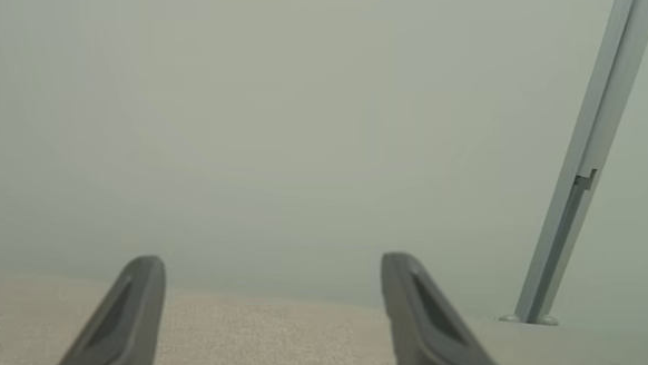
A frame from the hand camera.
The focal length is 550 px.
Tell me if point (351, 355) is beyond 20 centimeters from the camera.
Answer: Yes
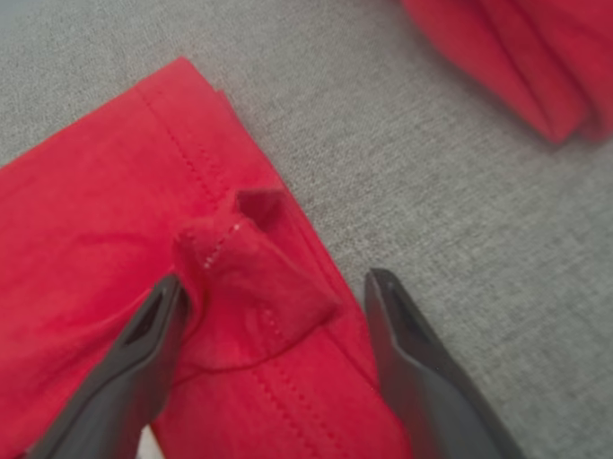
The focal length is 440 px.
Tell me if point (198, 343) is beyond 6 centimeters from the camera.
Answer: Yes
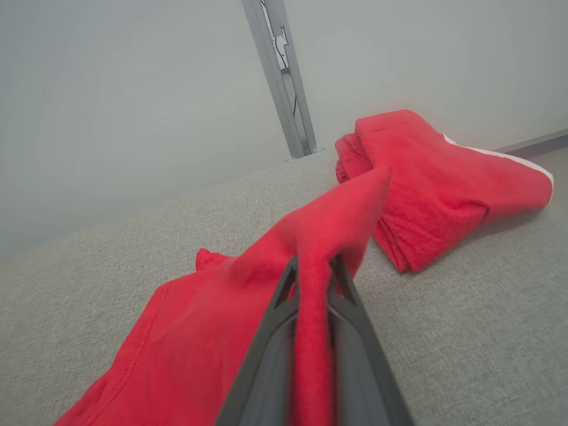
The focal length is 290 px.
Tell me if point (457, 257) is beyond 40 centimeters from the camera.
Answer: No
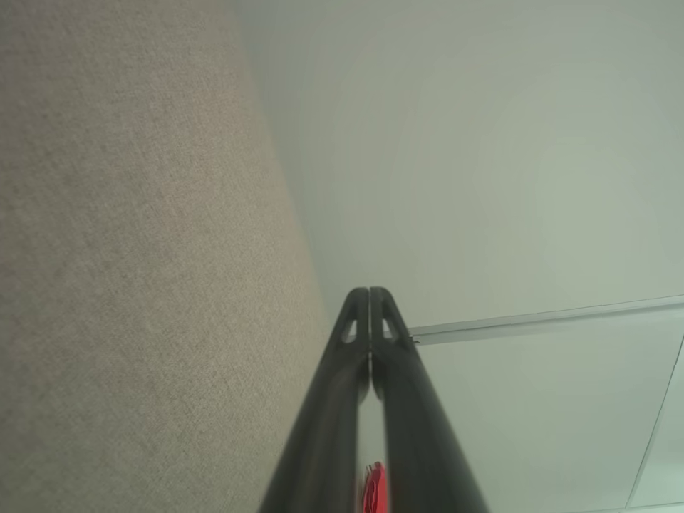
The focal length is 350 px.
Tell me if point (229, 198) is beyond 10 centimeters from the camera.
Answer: Yes
